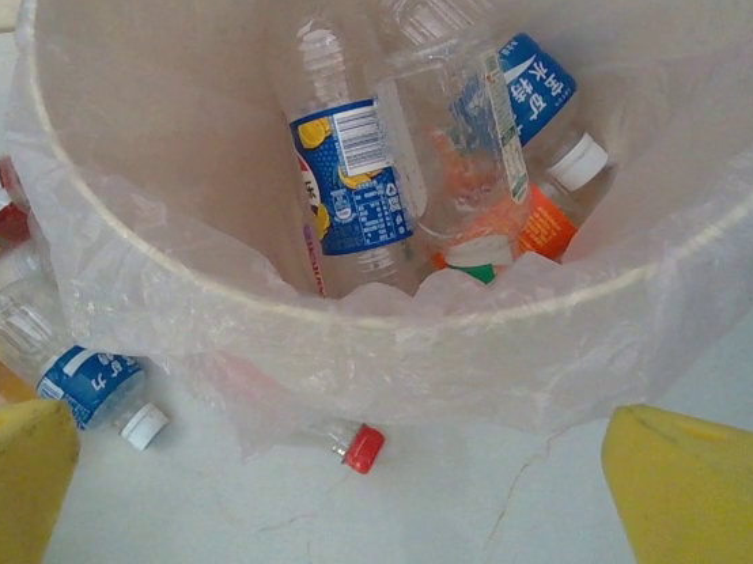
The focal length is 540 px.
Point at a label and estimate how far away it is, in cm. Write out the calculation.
Location: (344, 162)
Opposite edges: (330, 110), (369, 249)
Span in the image = sqrt((369 - 330)^2 + (249 - 110)^2) = 144 px
True span: about 7.5 cm
Depth = focal length * true span / span in the image = 540 * 7.5 / 144 = 28.1 cm
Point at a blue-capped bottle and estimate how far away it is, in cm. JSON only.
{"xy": [321, 37], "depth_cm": 29.1}
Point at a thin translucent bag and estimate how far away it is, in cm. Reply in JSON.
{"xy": [148, 135], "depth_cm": 23.6}
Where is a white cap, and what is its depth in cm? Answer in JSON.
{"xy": [148, 420], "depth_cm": 40.1}
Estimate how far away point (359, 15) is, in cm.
30.0
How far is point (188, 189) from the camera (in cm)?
26.9
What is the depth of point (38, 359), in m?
0.390
